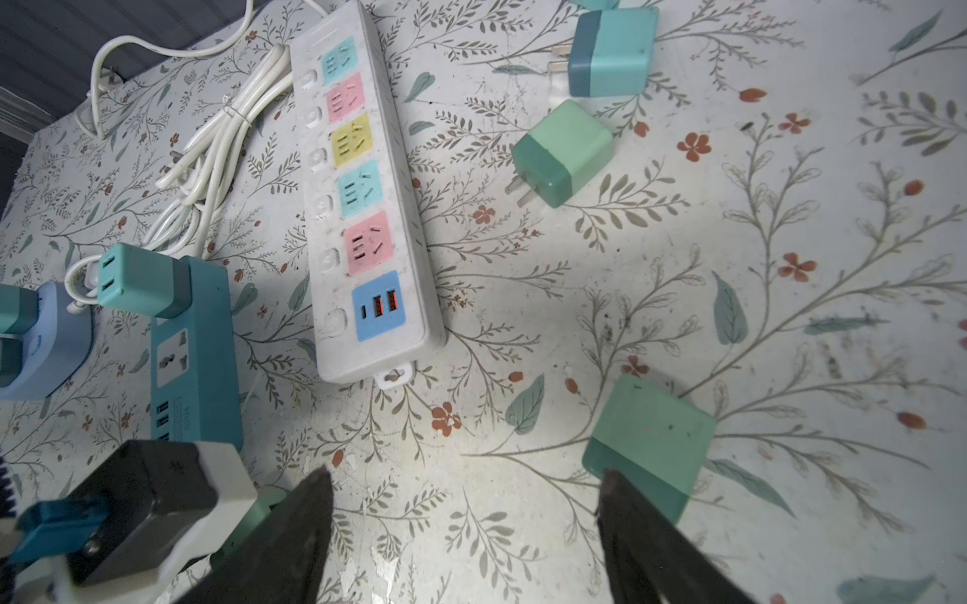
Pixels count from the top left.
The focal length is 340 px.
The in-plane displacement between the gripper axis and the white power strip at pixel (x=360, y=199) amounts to 70 millimetres to the left and 37 millimetres up.
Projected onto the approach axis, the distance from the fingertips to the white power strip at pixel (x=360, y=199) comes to 176 millimetres.
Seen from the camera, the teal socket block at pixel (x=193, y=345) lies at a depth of 255 millimetres.
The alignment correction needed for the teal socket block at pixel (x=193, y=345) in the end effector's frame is 202 millimetres to the left and 59 millimetres down.
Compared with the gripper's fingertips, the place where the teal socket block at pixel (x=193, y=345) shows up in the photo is higher.
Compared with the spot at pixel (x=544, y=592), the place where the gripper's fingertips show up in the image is higher.
